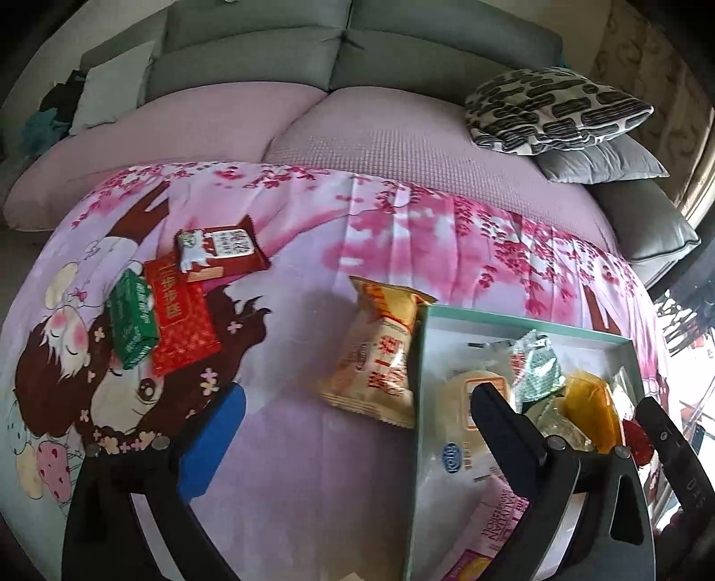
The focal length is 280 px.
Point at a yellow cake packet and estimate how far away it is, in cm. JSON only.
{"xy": [376, 358], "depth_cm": 15.5}
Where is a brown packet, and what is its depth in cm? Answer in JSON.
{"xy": [224, 250], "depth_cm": 20.2}
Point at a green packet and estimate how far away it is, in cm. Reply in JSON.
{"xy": [132, 326], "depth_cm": 14.9}
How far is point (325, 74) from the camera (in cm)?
63.4
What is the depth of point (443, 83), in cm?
58.9
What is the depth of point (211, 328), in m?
0.191
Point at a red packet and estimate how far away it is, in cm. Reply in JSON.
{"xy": [183, 322], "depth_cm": 18.5}
